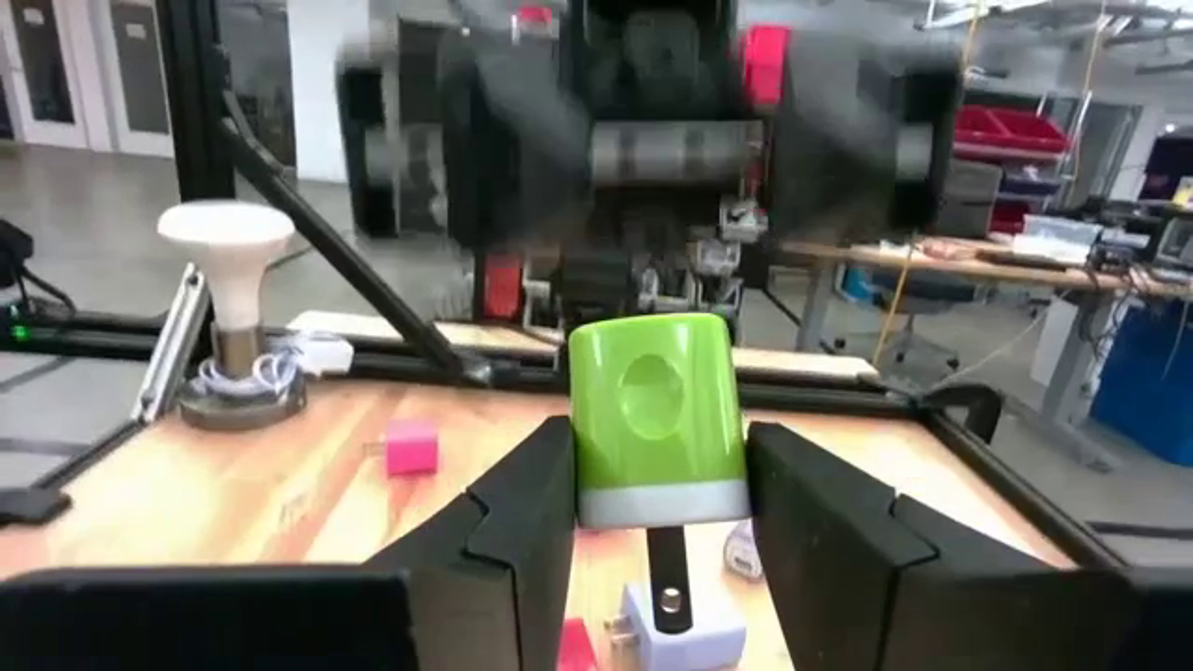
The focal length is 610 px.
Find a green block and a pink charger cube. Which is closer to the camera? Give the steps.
Green block: pixel (657, 412), depth ≈ 9.9 cm
Pink charger cube: pixel (412, 437), depth ≈ 45.7 cm
Comparison: 9.9 < 45.7
Closer: green block
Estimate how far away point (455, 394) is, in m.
0.598
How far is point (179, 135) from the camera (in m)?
0.517
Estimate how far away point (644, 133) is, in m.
0.182
